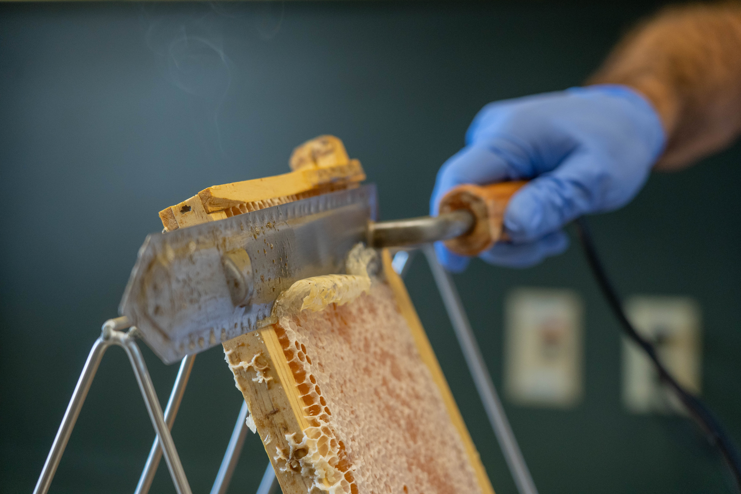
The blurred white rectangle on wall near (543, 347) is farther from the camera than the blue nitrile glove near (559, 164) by 242 mm.
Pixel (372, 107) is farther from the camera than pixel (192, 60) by 259 mm.
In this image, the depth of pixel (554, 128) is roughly 477 mm.
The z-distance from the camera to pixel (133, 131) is 449 mm.
